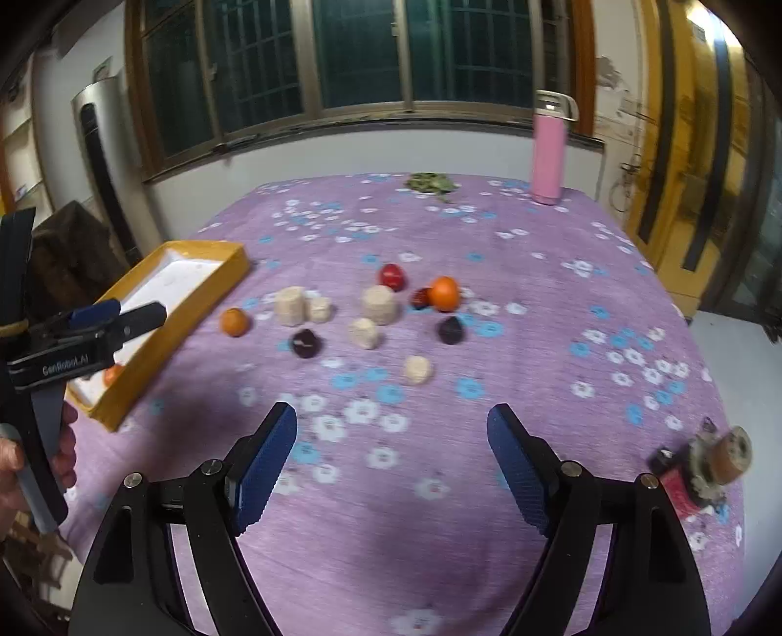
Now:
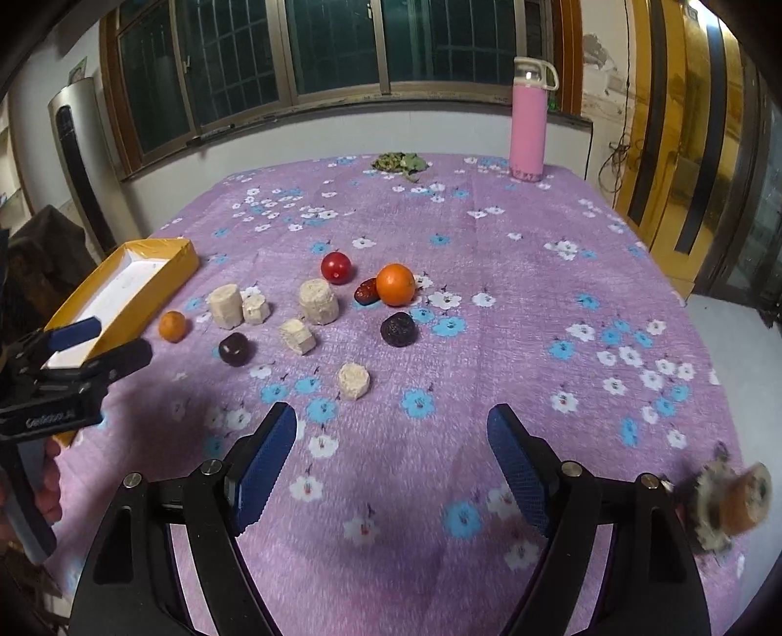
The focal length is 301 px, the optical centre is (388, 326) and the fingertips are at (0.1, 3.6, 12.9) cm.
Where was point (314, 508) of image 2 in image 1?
[390, 472]
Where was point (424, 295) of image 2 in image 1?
[466, 304]
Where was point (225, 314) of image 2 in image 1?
[292, 312]
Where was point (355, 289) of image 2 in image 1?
[410, 296]
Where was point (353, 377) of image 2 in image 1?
[418, 367]
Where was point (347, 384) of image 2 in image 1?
[413, 372]
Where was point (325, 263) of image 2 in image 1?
[383, 273]
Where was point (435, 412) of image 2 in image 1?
[484, 395]
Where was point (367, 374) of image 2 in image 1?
[430, 365]
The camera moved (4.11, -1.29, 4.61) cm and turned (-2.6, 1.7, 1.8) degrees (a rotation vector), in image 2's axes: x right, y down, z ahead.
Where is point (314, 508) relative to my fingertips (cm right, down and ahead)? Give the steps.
In image 1: (390, 472)
Lens distortion: too large to triangulate
Estimated depth ≈ 14.7 cm
Right of the camera ≈ -4.2 cm
Down from the camera ≈ 10.5 cm
From the fingertips = (right, down, depth) - fingertips = (-4.2, 10.5, 14.7) - (0.1, 3.6, 12.9) = (-4.3, 6.9, 1.8) cm
Between the fingers? no
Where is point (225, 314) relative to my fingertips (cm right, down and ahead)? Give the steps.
In image 1: (292, 312)
Lens distortion: too large to triangulate
Estimated depth ≈ 24.5 cm
Right of the camera ≈ -14.8 cm
Down from the camera ≈ -1.1 cm
From the fingertips = (right, down, depth) - fingertips = (-14.8, -1.1, 24.5) - (0.1, 3.6, 12.9) = (-14.9, -4.7, 11.6) cm
Between the fingers? no
